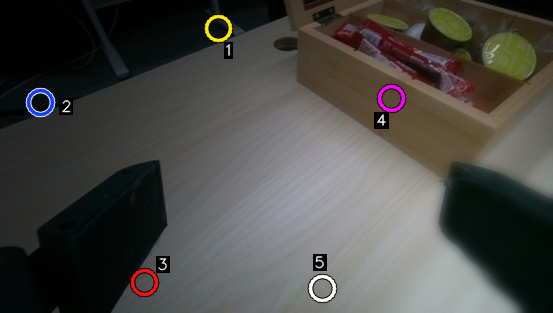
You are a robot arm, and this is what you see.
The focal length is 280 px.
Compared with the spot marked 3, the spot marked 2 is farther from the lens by 126.3 cm.
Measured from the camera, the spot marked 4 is 28.1 cm away.
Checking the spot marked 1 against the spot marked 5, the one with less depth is the spot marked 5.
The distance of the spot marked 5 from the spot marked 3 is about 14.0 cm.
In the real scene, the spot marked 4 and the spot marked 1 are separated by 199.1 cm, point to point.
